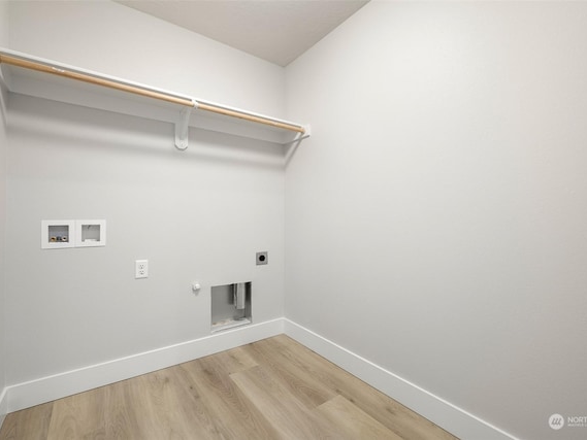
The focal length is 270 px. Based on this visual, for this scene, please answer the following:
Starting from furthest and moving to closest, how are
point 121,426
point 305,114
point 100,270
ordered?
point 305,114, point 100,270, point 121,426

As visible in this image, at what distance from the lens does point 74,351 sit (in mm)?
1538

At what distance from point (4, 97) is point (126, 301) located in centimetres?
124

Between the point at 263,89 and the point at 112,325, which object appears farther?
the point at 263,89

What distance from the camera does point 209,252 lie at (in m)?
1.99

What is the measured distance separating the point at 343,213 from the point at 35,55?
1.96 m

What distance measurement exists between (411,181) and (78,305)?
201 centimetres

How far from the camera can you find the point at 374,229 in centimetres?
161

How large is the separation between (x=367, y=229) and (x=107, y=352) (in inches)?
69.6

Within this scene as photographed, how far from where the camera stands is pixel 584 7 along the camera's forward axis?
91 centimetres

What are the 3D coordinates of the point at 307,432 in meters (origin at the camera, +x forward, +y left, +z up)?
(1.29, -0.07, -1.03)

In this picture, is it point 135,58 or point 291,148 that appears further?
point 291,148

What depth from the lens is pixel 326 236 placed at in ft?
6.40

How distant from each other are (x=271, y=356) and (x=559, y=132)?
79.4 inches

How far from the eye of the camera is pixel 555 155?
0.98 m

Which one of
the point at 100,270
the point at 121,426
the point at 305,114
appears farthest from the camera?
the point at 305,114

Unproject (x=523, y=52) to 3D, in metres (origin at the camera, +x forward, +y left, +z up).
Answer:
(1.05, -0.91, 0.67)

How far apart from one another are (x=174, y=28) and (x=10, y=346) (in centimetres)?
213

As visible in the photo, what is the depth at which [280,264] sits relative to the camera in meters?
2.36

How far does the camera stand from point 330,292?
1.92 metres

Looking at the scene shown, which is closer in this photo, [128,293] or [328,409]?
[328,409]

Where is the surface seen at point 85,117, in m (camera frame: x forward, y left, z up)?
(1.56, 1.22, 0.60)

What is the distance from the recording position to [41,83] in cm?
142
